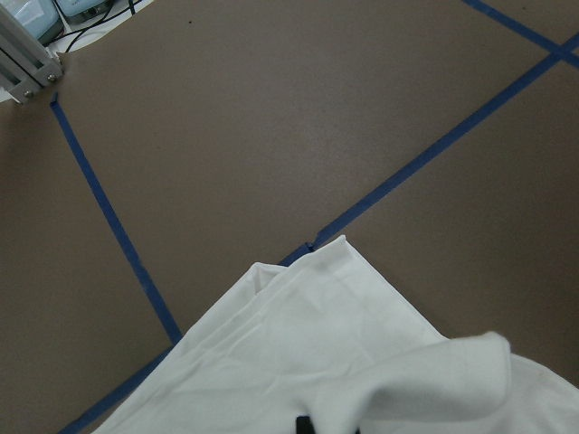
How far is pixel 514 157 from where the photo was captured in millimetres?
320

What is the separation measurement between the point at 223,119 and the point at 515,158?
262 millimetres

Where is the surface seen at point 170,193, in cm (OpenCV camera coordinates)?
(-11.2, -2.1, 39.0)

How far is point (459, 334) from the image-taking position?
0.904 feet

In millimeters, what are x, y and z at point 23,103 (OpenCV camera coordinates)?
(-323, -136, 505)

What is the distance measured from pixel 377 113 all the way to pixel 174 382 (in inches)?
10.83

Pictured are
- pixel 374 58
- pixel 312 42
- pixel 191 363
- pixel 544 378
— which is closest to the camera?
pixel 544 378

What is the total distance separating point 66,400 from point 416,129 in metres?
0.356

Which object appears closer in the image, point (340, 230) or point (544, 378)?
point (544, 378)

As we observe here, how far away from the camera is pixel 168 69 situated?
468 mm

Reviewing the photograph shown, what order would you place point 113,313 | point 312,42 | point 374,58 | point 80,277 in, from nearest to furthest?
point 113,313, point 80,277, point 374,58, point 312,42

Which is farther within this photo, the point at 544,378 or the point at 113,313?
the point at 113,313

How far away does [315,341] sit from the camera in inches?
11.61

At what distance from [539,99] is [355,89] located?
15.2 centimetres

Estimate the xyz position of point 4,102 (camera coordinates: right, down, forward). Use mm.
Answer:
(-354, -140, 516)

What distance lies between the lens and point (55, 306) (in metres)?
0.366

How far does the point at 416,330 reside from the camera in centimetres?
28.1

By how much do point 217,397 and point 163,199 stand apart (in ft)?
0.605

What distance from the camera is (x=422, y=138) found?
1.138ft

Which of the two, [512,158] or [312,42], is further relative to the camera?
[312,42]

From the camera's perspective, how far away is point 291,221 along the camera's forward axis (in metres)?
0.343

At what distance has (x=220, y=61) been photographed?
0.452 m

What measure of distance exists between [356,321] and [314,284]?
41mm
